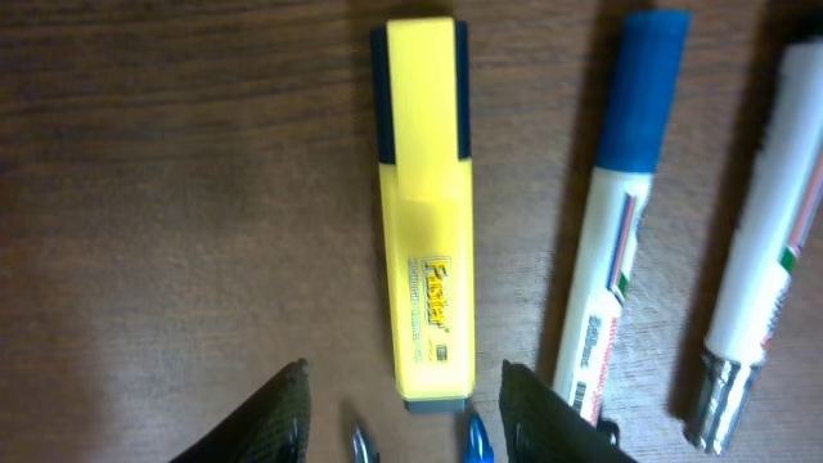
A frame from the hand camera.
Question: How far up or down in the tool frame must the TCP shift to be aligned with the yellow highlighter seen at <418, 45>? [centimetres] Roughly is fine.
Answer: 7 centimetres up

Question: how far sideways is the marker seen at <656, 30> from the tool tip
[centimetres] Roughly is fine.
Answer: 6 centimetres right

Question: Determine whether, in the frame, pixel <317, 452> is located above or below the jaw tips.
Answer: below

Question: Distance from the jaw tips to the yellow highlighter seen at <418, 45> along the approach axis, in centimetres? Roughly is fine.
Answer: roughly 3 centimetres

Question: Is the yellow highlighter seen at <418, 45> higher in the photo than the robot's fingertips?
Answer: yes

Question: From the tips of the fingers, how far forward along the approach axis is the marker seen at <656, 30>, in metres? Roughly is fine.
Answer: roughly 0.04 metres

